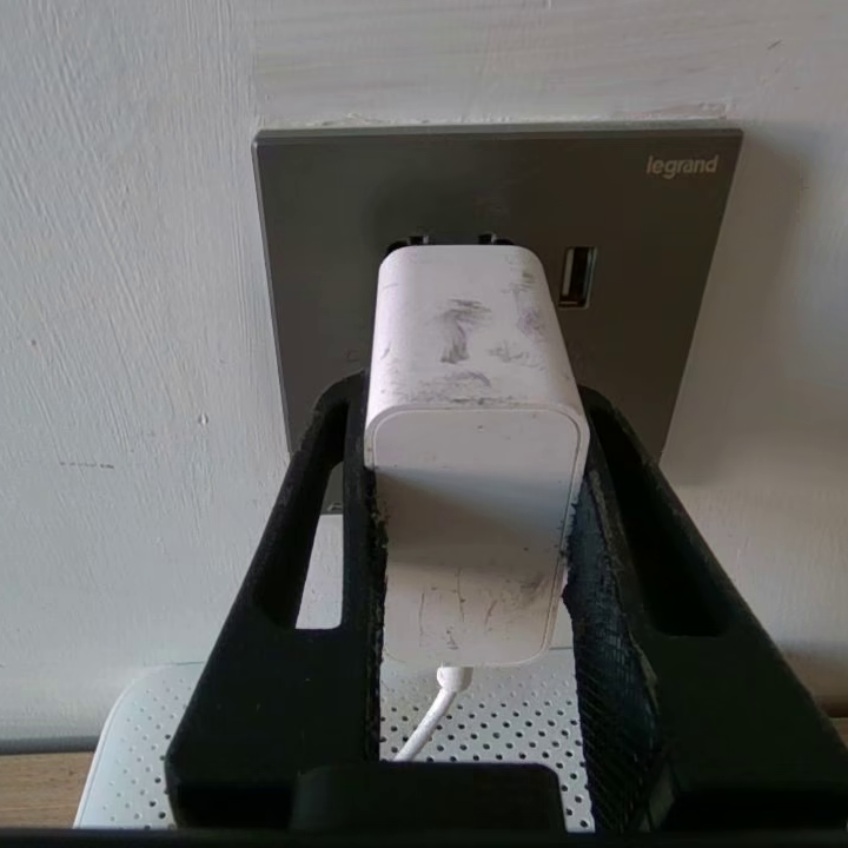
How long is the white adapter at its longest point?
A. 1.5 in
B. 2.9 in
B
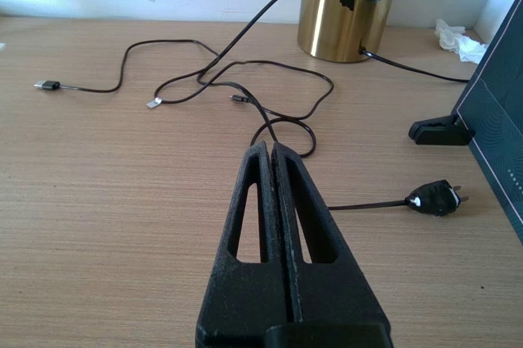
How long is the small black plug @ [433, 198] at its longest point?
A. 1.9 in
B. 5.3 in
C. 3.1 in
A
